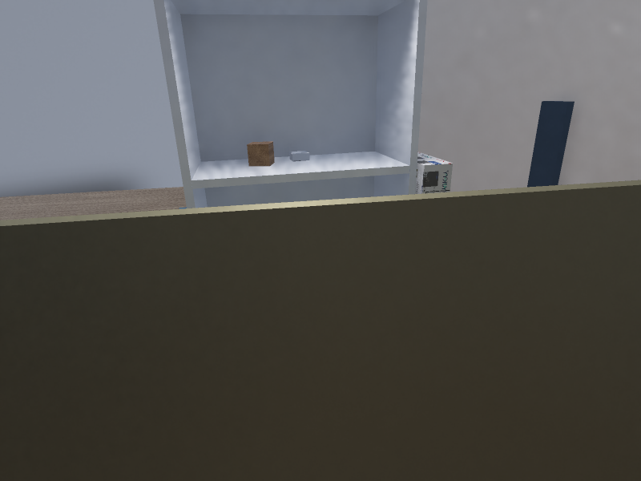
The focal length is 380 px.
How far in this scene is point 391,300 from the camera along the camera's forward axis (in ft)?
1.40

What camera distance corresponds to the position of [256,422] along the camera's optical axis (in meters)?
0.47

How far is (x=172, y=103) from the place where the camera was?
572 millimetres

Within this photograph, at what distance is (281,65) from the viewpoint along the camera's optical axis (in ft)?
2.48

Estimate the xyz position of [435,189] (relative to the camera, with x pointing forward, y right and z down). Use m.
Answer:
(0.688, 0.207, -0.091)

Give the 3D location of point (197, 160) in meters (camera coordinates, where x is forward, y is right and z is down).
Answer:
(0.730, -0.234, -0.152)

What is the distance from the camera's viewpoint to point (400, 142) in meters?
0.71

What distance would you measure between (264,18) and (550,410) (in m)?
0.80

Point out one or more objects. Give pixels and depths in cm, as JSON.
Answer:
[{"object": "block", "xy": [299, 155], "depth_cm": 75.8}]

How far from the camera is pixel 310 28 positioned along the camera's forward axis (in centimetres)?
74.3

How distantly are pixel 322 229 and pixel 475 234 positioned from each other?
167 mm

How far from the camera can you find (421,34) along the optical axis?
609mm

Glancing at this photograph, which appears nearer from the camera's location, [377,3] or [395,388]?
[395,388]

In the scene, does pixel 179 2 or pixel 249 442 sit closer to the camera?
pixel 249 442

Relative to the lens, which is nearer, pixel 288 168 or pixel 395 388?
pixel 395 388

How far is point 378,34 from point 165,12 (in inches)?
16.47

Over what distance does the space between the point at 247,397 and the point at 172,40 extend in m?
0.51

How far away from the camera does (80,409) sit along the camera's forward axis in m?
0.42
